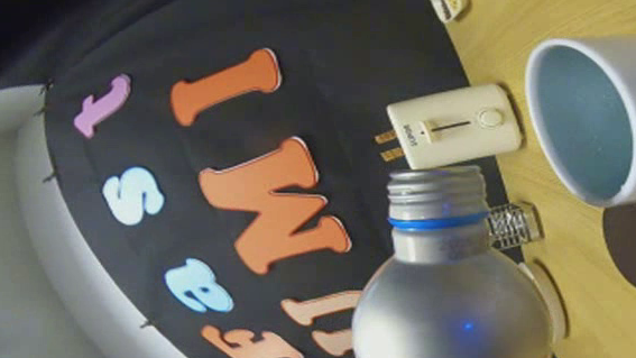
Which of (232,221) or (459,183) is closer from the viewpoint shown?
(459,183)

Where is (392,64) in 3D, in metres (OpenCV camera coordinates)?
(0.137, -0.291, 0.766)

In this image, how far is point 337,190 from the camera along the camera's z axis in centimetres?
93.3

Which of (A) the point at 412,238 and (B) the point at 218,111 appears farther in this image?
(B) the point at 218,111

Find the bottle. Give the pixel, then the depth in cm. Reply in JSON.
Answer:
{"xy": [453, 346], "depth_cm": 7.8}

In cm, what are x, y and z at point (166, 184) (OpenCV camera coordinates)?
(-45.2, -1.1, 102.6)

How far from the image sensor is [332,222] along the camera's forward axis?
38.62 inches

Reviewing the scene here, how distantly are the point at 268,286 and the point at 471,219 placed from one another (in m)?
1.117

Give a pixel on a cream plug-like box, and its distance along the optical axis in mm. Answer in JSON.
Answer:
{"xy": [455, 125], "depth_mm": 457}

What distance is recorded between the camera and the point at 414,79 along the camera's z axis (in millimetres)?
767

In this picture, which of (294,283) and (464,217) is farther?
(294,283)

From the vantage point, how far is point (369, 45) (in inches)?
30.01

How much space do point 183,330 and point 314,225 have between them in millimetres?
822

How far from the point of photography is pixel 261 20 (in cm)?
80.5

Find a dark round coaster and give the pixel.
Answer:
(635, 247)

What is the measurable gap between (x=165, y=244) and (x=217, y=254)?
0.196 m

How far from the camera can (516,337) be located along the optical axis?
77mm

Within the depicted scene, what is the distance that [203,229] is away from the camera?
1067mm

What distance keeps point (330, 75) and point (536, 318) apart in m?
0.792

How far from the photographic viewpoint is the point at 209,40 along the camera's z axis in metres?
0.861
